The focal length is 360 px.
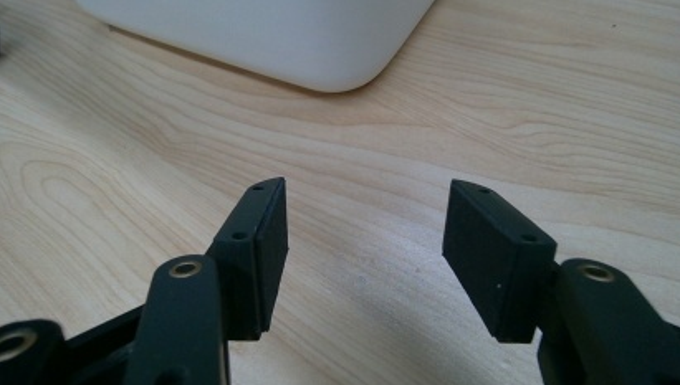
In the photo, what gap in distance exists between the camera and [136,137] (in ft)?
0.666

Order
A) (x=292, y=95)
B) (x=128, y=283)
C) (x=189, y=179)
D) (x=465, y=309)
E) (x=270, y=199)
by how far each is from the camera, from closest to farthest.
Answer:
(x=270, y=199) < (x=465, y=309) < (x=128, y=283) < (x=189, y=179) < (x=292, y=95)

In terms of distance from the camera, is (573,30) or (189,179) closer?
(189,179)

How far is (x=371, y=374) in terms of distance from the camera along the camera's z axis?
0.418 feet

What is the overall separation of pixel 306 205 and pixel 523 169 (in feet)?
0.331

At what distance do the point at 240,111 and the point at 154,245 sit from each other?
86 millimetres

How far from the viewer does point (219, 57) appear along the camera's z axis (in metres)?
0.211

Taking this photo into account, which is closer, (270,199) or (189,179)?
(270,199)

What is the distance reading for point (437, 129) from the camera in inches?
7.17

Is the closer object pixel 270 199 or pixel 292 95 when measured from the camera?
pixel 270 199

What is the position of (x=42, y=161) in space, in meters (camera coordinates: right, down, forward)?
(-0.169, -0.018, 0.202)

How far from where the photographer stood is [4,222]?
181 mm

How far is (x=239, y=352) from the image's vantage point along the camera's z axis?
13.6 centimetres

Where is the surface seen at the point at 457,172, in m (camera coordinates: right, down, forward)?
(0.055, -0.009, 0.168)

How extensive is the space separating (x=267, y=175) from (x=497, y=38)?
15.7 centimetres

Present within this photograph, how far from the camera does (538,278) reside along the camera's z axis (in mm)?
74

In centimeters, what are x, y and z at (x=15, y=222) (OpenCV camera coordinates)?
(-16.5, 1.5, 18.0)

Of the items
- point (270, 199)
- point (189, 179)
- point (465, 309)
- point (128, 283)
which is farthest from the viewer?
point (189, 179)

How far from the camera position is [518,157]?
0.553 feet

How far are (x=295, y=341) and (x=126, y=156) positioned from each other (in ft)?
0.459

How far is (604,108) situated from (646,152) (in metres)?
0.029

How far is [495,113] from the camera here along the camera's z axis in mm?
184

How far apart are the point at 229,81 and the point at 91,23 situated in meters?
0.149
